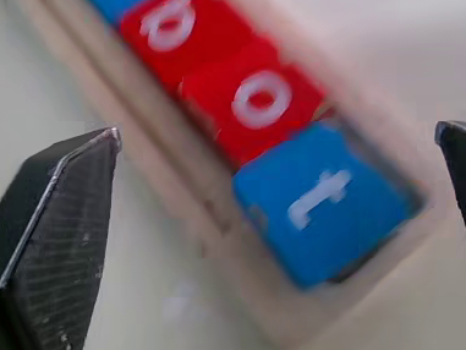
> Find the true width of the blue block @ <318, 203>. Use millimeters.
About 29 mm, judging by the image.
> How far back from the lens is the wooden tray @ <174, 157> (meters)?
0.130 m or so.
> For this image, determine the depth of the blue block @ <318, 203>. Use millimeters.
The depth is 108 mm.
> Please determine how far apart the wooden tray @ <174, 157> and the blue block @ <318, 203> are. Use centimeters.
Estimated: 4.2 cm.
